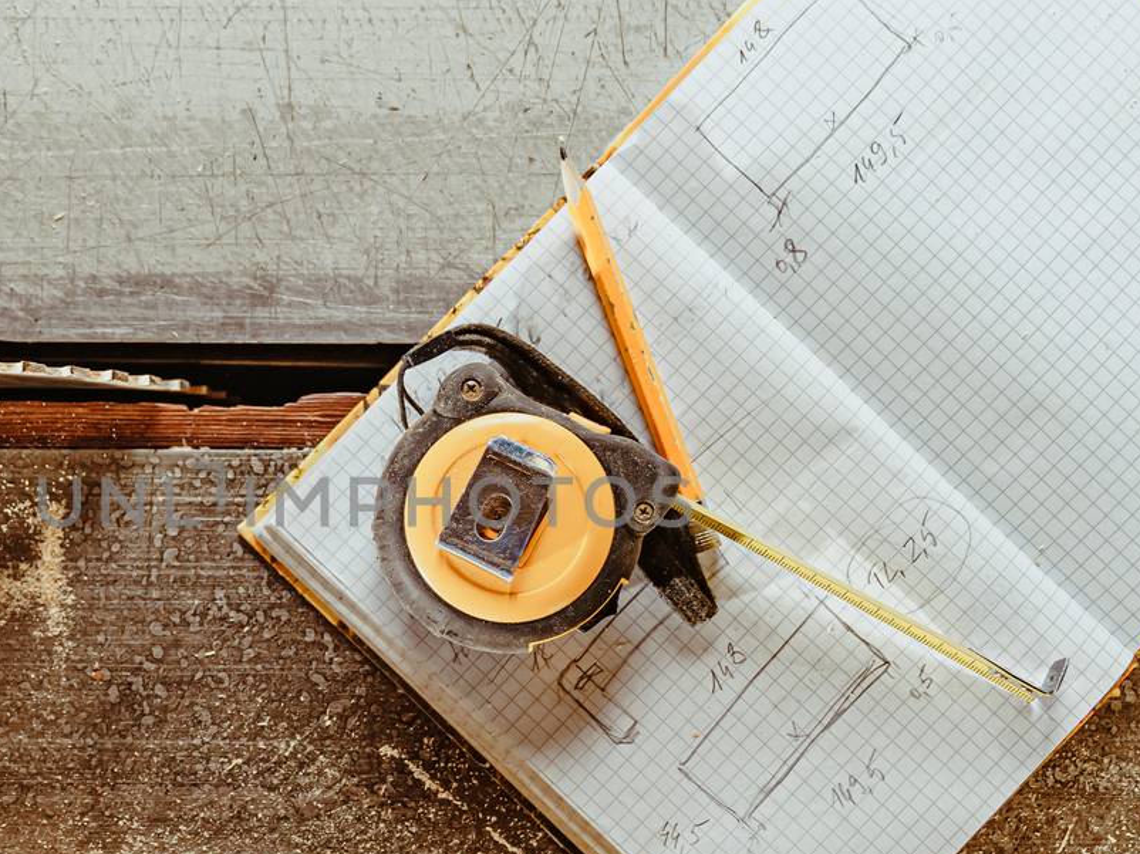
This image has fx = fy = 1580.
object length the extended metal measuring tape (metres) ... 0.19
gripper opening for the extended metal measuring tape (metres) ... 0.07
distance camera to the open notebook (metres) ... 0.47
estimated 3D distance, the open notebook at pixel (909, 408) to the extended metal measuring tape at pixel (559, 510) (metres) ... 0.12
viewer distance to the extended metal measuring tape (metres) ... 0.43
